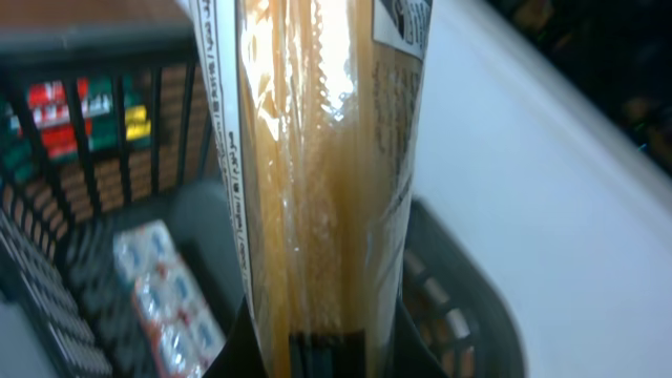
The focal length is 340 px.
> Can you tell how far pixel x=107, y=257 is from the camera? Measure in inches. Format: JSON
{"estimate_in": 15.7}
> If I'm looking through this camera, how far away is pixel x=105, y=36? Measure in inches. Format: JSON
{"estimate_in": 10.7}
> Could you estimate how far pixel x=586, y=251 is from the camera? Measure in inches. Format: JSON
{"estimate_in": 16.5}
